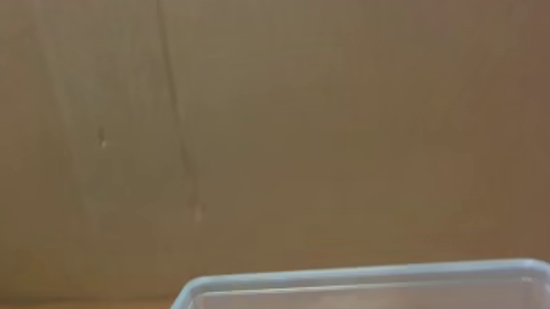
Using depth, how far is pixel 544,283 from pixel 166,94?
~41.9 centimetres
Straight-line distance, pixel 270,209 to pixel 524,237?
~29.2 centimetres
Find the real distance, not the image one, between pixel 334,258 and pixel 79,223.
~33.7 centimetres
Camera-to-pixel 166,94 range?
~59.7 centimetres
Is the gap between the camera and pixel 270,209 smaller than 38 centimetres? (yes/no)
no
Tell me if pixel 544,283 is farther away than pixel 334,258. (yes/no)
no
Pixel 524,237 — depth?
~62.1 centimetres
